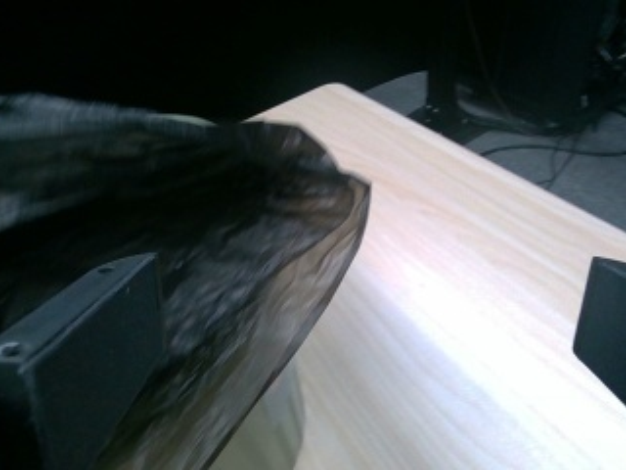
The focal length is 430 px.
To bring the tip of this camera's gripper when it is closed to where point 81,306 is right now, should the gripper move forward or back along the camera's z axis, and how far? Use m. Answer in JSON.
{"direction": "back", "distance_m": 0.045}

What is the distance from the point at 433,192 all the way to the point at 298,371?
0.803 ft

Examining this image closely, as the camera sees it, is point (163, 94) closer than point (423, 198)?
No

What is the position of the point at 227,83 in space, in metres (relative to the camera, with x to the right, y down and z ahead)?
(-0.237, -0.424, 1.195)

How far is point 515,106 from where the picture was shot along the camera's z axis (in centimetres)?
156.8

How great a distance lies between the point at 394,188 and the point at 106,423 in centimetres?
43.4

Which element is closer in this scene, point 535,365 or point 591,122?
point 535,365

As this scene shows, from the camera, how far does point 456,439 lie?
0.286 metres

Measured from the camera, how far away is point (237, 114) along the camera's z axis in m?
1.263

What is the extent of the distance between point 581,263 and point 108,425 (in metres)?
0.403

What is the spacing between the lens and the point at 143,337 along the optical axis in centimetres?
8.3

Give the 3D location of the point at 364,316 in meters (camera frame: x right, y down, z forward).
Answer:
(0.045, 0.070, 0.367)

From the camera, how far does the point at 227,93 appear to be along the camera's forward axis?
3.968 feet

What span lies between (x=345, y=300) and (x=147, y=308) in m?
0.308

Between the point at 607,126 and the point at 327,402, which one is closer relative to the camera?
the point at 327,402

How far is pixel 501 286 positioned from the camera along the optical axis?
364 millimetres

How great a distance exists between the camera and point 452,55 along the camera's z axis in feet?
4.926

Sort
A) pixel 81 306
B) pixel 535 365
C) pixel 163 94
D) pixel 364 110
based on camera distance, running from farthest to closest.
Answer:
pixel 163 94 > pixel 364 110 > pixel 535 365 > pixel 81 306

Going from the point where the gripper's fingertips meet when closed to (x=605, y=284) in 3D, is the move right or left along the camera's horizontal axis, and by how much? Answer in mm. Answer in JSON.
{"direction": "right", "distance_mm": 46}

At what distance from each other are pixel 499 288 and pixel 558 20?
4.360 ft

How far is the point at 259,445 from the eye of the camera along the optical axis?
296 millimetres

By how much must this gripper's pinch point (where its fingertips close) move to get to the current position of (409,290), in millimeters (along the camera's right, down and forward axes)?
(74, 43, 266)

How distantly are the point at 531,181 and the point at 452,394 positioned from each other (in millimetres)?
1346

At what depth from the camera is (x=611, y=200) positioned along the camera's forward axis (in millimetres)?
1322

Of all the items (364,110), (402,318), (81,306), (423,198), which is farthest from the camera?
(364,110)

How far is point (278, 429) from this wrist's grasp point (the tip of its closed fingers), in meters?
0.234

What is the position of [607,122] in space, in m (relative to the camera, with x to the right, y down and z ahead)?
(1.139, -0.436, 1.597)
